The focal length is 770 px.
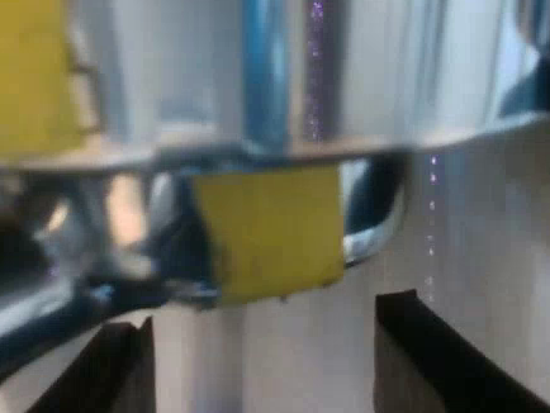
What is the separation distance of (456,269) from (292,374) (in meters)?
0.043

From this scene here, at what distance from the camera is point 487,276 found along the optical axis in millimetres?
168

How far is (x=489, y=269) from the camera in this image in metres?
0.168

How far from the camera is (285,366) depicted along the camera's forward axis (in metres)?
0.172

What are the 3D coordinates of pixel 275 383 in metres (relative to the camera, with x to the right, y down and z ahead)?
(0.000, 0.039, 0.173)

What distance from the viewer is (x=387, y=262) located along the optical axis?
0.167m

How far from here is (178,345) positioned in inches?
6.78

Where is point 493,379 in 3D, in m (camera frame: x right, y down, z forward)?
(0.026, 0.020, 0.093)

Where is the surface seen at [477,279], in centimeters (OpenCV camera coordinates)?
(4.3, 1.6, 16.8)

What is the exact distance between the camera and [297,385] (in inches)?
6.82

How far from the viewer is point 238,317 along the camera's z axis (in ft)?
0.560

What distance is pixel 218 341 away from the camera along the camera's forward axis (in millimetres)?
172

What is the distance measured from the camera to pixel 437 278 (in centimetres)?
16.8
